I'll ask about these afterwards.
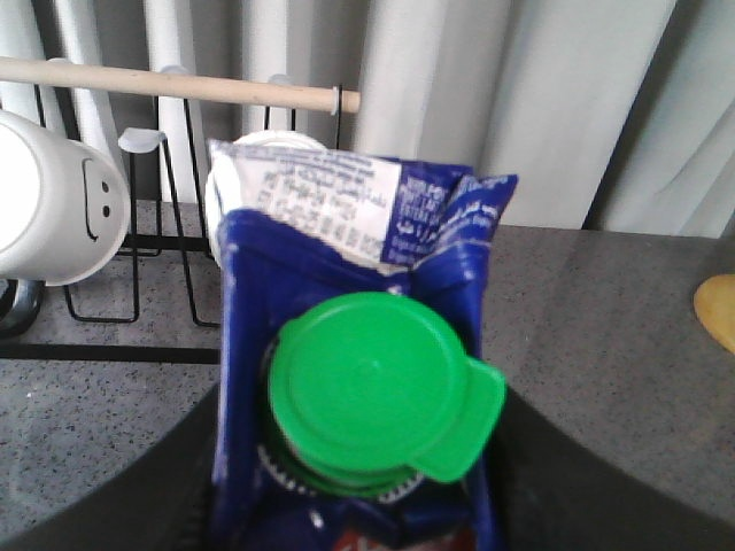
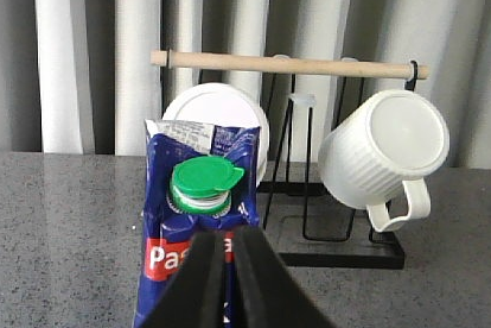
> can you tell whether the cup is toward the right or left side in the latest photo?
Right.
